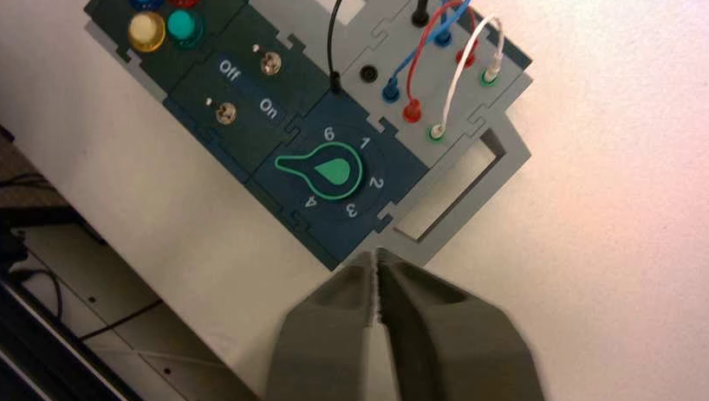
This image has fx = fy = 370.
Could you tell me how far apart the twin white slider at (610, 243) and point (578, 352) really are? I can't tell, because I don't see any twin white slider.
